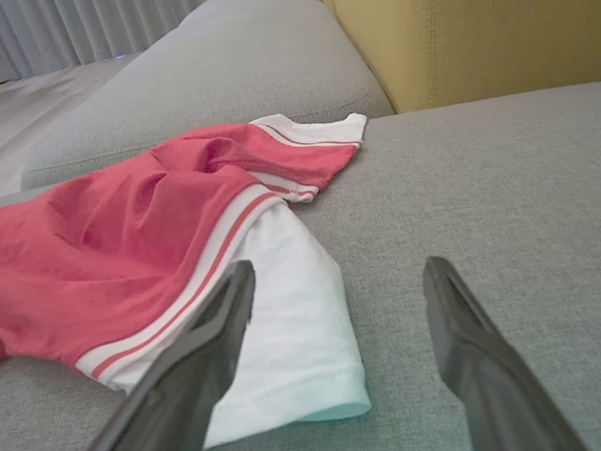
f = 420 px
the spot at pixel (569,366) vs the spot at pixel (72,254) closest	the spot at pixel (569,366)
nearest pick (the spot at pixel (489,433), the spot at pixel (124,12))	the spot at pixel (489,433)
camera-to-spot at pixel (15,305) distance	20.1 cm
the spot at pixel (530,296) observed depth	17.3 cm
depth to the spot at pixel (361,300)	19.1 cm
